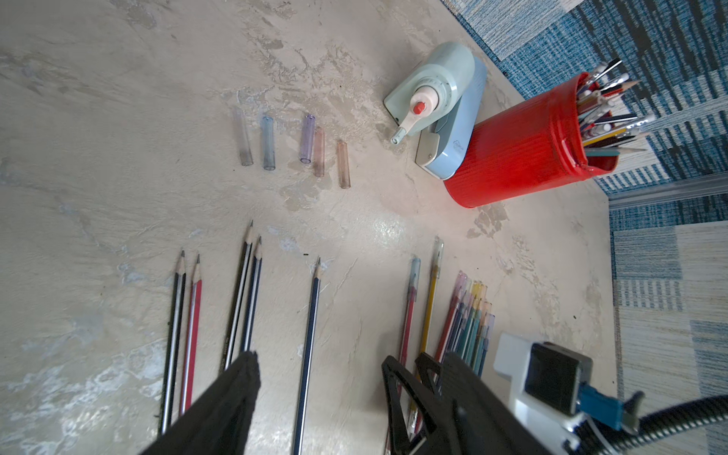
Query: How far back from the lens is point 223,57? In cm, please.
Result: about 23 centimetres
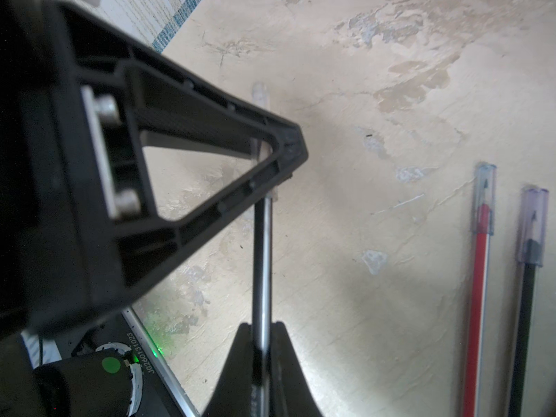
Query: How far back from the lens is point 471,260? In cm, please.
Result: about 17 centimetres
